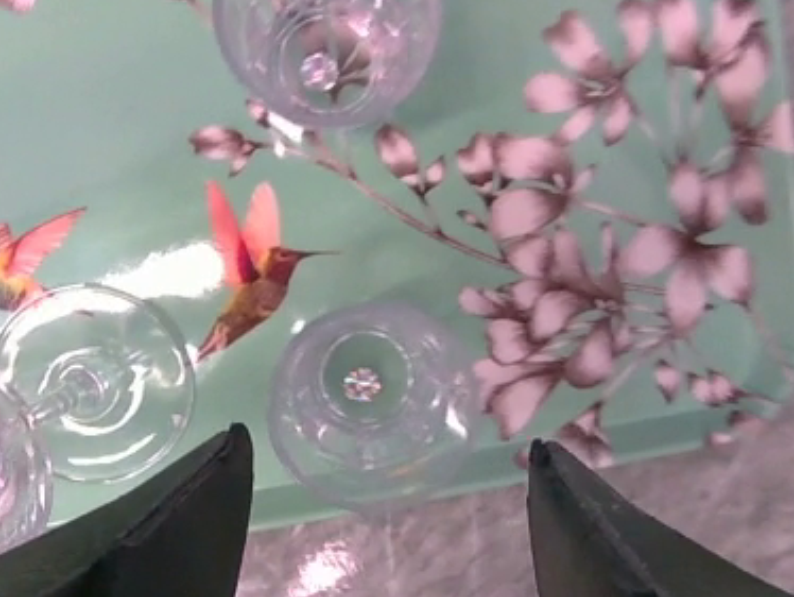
You're trying to reach the mint-green blossom-printed tray located at (x=578, y=192). Move left or right?
It's right for the mint-green blossom-printed tray located at (x=578, y=192).
How far forward must the end effector still travel before its fingertips draw level with the mint-green blossom-printed tray located at (x=578, y=192)? Roughly is fine.
About 7 inches along the axis.
